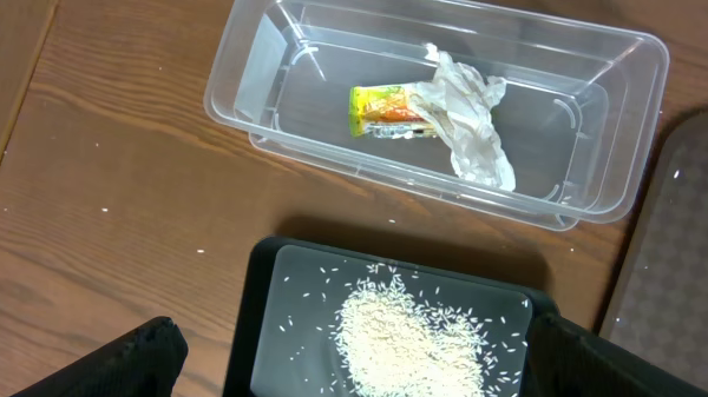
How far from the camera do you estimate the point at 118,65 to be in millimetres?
450

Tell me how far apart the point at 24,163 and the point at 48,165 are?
0.036m

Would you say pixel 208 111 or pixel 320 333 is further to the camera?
pixel 320 333

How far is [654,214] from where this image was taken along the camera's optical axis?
0.335 metres

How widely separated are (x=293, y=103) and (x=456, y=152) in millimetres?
178

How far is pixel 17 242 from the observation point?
452 millimetres

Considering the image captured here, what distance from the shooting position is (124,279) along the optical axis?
42.2 cm

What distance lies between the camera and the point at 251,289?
0.371 meters

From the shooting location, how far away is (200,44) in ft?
1.424

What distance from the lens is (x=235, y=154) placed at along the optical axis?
1.353 ft

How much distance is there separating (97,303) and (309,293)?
251mm

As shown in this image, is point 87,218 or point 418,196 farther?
point 87,218

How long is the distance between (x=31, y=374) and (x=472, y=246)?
1.682ft

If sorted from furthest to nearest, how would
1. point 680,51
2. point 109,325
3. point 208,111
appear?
point 109,325 → point 680,51 → point 208,111

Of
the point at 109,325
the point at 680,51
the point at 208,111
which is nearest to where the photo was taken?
the point at 208,111

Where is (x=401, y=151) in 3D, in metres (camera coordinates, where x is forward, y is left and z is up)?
(0.379, -0.047, 0.047)

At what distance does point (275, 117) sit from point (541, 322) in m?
0.355

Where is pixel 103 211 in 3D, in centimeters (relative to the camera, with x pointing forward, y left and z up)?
(43.5, 28.9, -1.5)

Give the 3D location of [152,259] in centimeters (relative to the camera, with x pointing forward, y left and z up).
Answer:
(41.8, 22.2, -6.7)

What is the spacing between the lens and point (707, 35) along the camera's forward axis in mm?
345

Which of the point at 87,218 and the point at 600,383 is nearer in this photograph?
the point at 600,383

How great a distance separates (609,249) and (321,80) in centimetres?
31.7

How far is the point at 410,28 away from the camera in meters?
0.361
